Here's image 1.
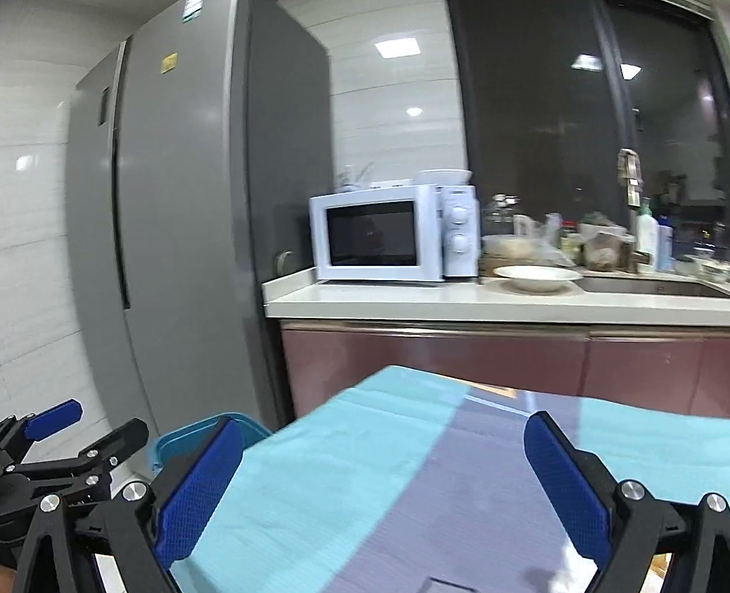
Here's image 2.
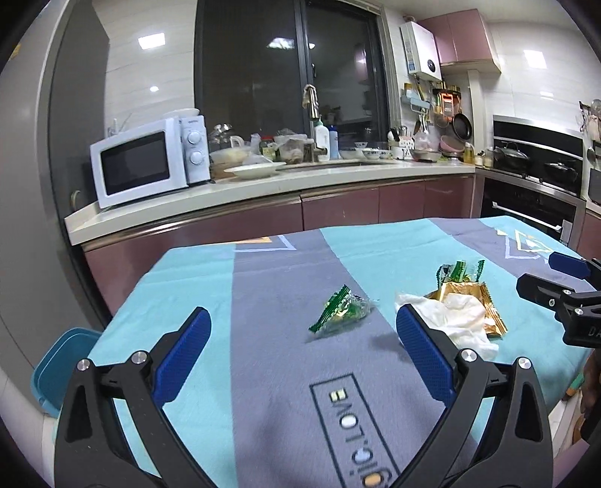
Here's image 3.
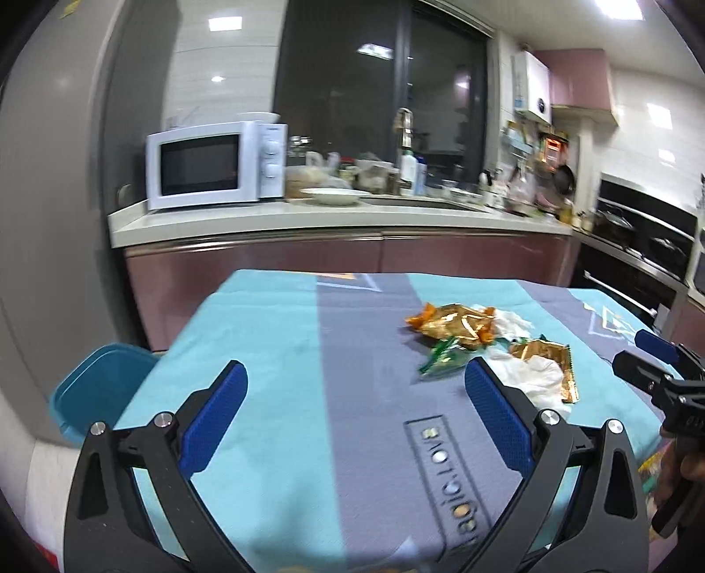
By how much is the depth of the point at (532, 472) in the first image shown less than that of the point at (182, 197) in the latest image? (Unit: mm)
412 millimetres
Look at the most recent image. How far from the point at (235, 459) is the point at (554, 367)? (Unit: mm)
335 millimetres
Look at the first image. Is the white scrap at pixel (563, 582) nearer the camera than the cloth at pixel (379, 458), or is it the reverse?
the white scrap
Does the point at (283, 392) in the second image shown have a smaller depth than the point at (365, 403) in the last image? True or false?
true
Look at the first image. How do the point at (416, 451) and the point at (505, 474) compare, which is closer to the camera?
the point at (505, 474)
